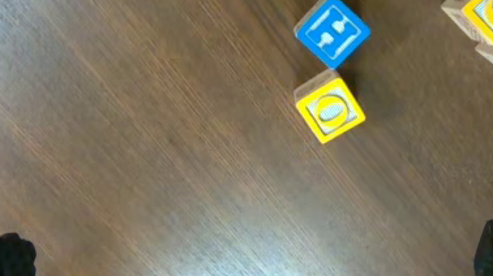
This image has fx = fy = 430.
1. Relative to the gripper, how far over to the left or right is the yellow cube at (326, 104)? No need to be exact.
Roughly 2 inches to the right for the yellow cube at (326, 104).
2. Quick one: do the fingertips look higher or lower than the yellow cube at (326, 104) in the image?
The fingertips are lower in the image.
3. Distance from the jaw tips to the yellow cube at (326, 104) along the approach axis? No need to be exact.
Approximately 6 inches.
